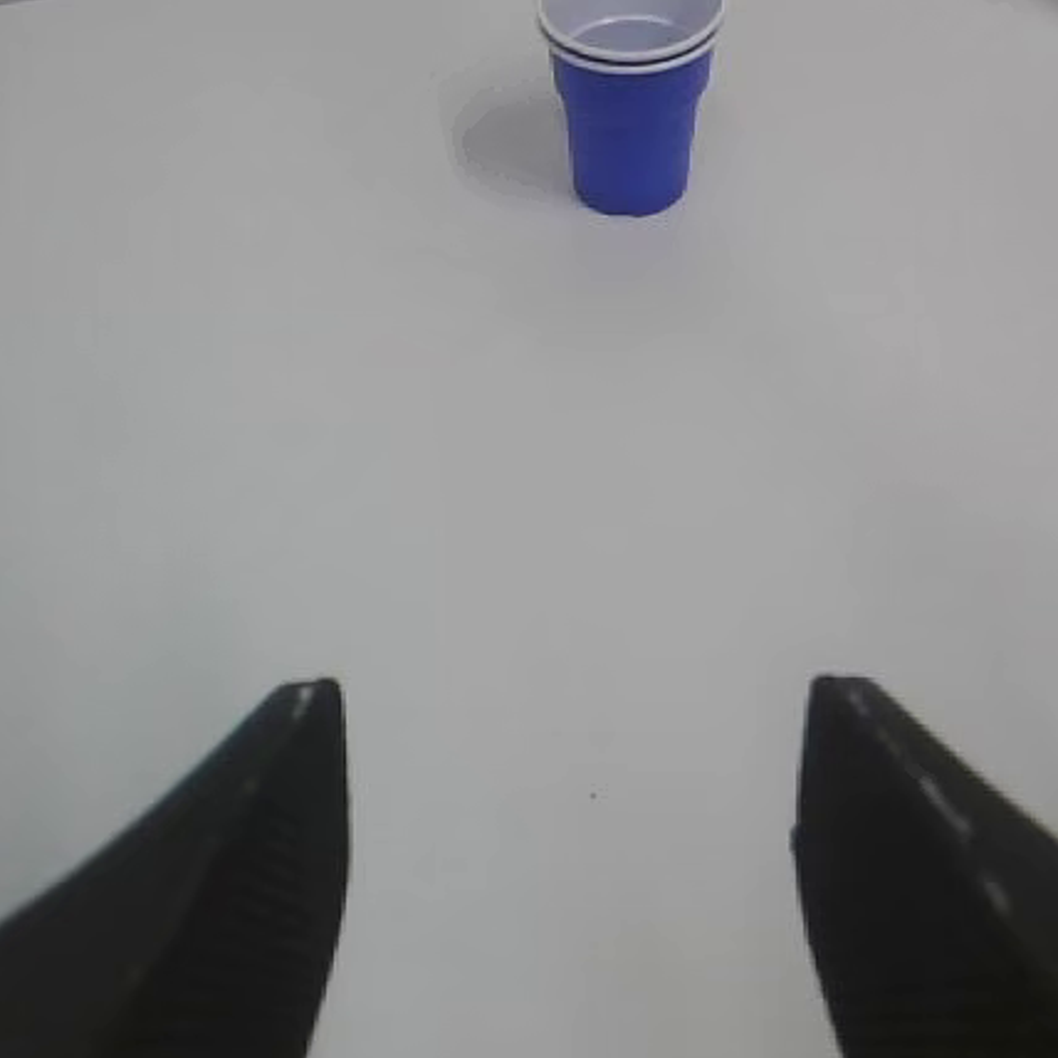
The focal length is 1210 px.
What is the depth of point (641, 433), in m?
0.444
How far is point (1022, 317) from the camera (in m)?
0.471
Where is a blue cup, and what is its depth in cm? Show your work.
Position in the image: (631, 77)
Endpoints: (551, 66), (704, 98)
Span in pixels = √((704 − 551)² + (98 − 66)²) = 156 px
Actual span ≈ 6.2 cm
Depth = focal length × actual span / span in pixels = 1210 × 6.2 / 156 = 48.1 cm
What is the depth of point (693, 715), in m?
0.374
